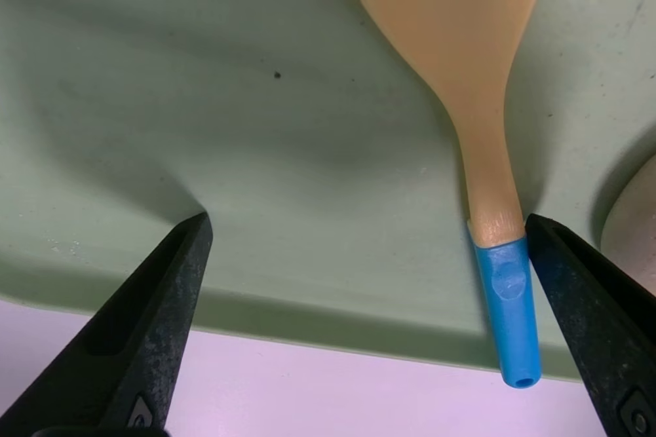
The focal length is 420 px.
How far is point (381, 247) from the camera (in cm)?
12.8
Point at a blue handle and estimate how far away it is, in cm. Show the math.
Pixel: (504, 259)
Endpoints: (490, 318), (534, 311)
Size in the image = sqrt((534 - 490)**2 + (318 - 311)**2) = 45 px
True size ~ 1.4 cm
Depth = focal length * true size / size in the image = 420 * 1.4 / 45 = 13.1 cm
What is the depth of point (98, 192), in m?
0.112
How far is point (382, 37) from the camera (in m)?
0.088
